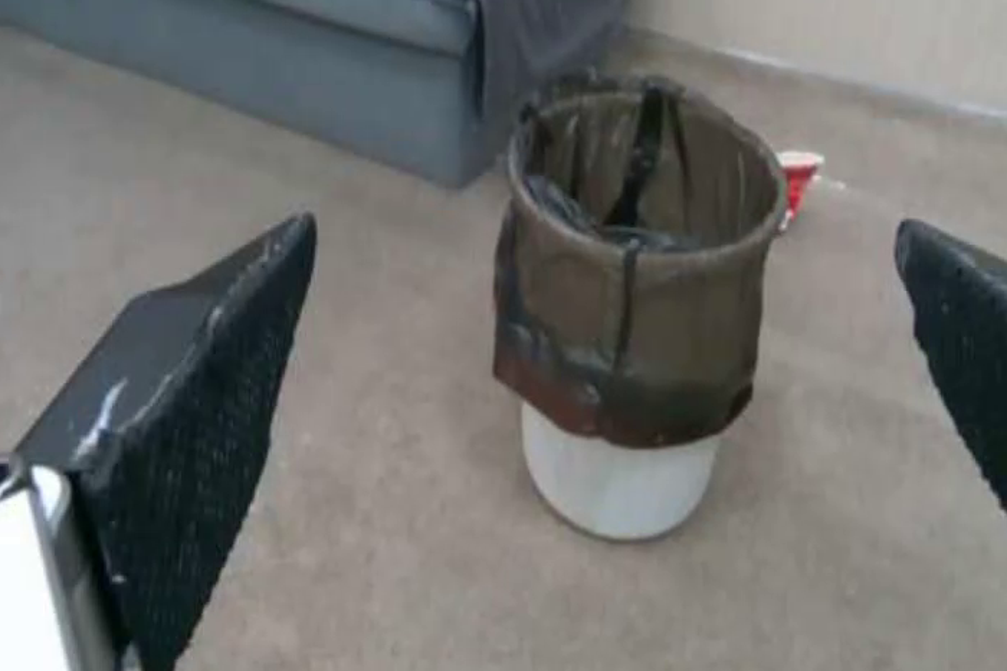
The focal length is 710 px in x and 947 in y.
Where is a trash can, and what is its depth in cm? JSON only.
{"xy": [649, 202], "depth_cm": 73.3}
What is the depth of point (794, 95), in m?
1.447
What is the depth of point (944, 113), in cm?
142.7
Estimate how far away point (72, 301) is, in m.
0.830
